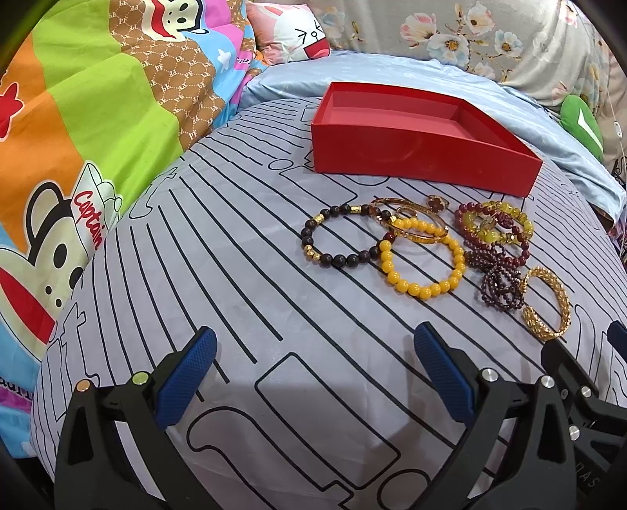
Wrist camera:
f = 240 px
What is the distance between the camera and the grey line-patterned bedsheet at x=243, y=274? Report lengths in inches. Tell me briefly.
Somewhere near 5.9 inches.
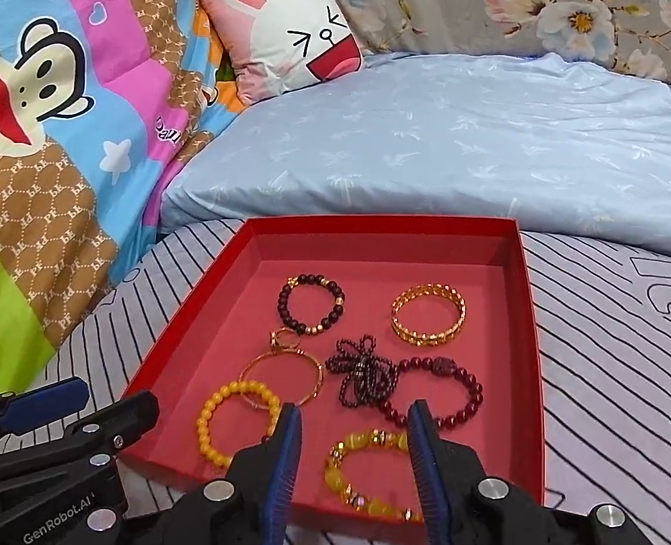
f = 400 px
What is the distance between the camera and the spot at x=546, y=147? Report lengths in inches. Tell me briefly.
Somewhere near 17.2 inches.
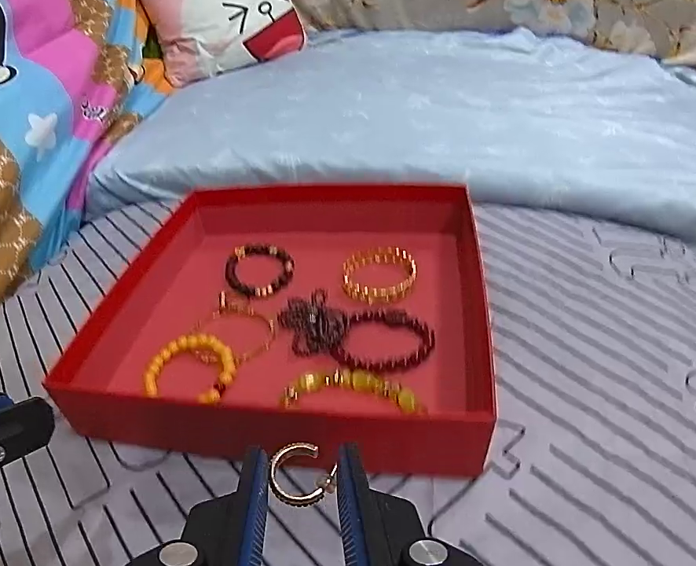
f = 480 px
What is the distance between the camera and the pink pillow at x=221, y=3? Report lengths in inches. Tell me briefly.
Somewhere near 33.7 inches.
